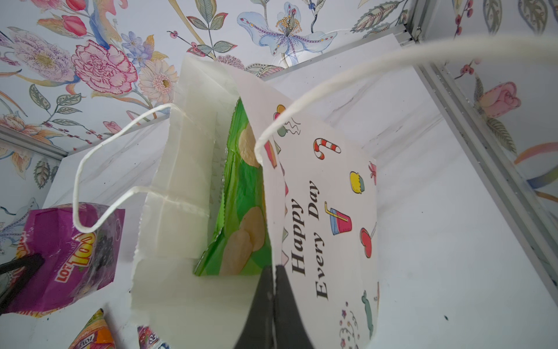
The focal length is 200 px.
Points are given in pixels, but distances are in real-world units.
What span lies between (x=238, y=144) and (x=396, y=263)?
284 mm

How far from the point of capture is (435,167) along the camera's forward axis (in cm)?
31.7

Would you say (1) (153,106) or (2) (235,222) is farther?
(1) (153,106)

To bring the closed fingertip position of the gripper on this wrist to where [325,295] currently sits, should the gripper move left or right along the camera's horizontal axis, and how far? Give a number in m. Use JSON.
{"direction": "right", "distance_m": 0.038}

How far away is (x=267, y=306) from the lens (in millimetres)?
69

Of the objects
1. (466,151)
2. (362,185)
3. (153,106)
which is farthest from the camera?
(153,106)

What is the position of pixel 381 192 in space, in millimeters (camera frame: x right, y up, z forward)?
(184, -40, 328)

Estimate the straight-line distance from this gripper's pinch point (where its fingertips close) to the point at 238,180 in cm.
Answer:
9.5

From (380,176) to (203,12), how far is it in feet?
1.560

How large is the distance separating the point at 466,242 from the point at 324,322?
270mm

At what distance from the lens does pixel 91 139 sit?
69.6 cm

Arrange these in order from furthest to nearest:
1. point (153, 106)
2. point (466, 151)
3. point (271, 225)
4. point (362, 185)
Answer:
1. point (153, 106)
2. point (466, 151)
3. point (362, 185)
4. point (271, 225)

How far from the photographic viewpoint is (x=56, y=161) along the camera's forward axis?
28.57 inches

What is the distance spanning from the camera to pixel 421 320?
0.840ft

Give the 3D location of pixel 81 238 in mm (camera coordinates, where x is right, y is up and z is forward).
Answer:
(-275, -97, 281)

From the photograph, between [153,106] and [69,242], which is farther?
[153,106]

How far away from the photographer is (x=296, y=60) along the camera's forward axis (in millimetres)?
522

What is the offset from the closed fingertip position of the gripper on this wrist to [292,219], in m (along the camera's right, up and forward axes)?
(0.013, 0.017, 0.041)

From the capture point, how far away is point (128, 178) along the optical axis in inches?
21.40

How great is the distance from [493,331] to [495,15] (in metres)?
0.413

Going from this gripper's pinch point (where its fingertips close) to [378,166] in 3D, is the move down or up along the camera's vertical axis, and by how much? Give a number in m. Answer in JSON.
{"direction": "up", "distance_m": 0.052}

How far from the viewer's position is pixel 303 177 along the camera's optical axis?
16.3cm

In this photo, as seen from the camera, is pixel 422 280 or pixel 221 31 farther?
pixel 221 31

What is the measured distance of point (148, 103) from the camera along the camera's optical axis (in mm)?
590

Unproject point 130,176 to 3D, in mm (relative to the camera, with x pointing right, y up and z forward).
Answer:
(-396, -24, 544)

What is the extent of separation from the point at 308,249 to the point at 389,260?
223 mm

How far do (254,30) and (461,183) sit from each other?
1.612ft
